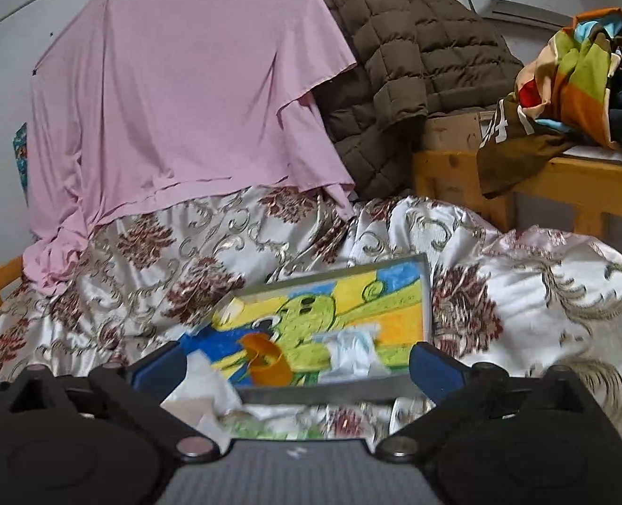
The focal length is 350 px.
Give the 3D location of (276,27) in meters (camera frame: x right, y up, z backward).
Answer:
(-0.113, 0.795, -1.045)

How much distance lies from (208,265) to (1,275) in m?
0.641

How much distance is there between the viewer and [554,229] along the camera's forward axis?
1.319ft

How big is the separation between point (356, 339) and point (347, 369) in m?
0.034

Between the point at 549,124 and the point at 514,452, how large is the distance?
481 millimetres

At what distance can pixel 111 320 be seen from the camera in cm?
59.3

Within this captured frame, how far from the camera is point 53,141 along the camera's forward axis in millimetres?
995

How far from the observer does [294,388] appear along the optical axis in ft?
1.070

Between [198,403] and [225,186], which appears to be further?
[225,186]

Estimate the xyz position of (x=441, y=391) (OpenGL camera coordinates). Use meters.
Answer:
(0.043, -0.045, -0.101)

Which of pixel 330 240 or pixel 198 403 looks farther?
pixel 330 240

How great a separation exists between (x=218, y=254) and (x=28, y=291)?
1.751 feet

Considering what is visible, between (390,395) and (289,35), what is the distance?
93.8 centimetres

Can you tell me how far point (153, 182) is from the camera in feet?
3.125

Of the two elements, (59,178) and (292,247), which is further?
(59,178)

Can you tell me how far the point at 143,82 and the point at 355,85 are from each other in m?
0.727

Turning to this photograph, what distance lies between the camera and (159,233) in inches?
31.43

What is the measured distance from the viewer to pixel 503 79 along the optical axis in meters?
0.669

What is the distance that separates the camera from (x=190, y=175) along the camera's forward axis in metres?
1.003

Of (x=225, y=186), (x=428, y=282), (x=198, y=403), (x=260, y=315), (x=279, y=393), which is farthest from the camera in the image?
(x=225, y=186)

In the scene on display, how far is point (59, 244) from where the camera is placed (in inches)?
34.27

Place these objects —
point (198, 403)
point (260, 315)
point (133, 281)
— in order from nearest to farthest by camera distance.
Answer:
point (198, 403) < point (260, 315) < point (133, 281)

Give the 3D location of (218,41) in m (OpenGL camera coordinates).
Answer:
(-0.313, 0.736, -1.025)
